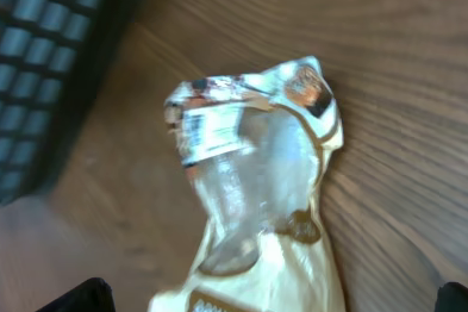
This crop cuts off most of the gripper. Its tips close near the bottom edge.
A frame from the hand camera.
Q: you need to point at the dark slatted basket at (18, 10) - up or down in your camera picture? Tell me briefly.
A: In the picture, up.
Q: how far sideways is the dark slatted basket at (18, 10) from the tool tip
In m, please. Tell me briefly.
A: 0.242 m left, roughly.
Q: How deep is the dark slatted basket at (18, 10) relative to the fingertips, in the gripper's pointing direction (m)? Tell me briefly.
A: Approx. 0.297 m.
